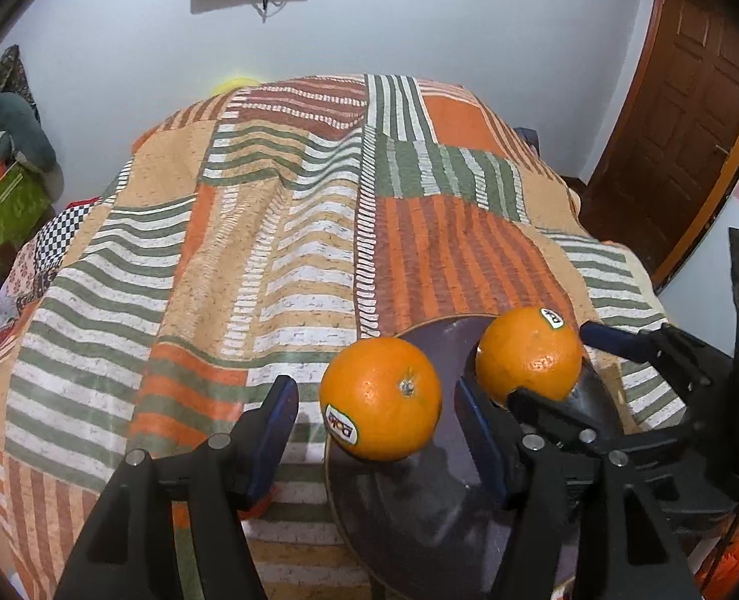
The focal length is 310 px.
As for the surface at <326, 206> and the surface at <538, 334>, the farther away is the surface at <326, 206>.
Seen from the camera, the surface at <351, 112> lies at a depth of 38.5 cm.
Along the camera's viewing axis, the surface at <330, 234> is 24.0 cm out.
Relative to the camera, the surface at <377, 98> sits at a depth of 40.6 cm.
The real-world distance between the surface at <377, 98> and the surface at <504, 468> is approximately 49.4 cm.
The range from the camera to the surface at <555, 65> is 99.6 cm.
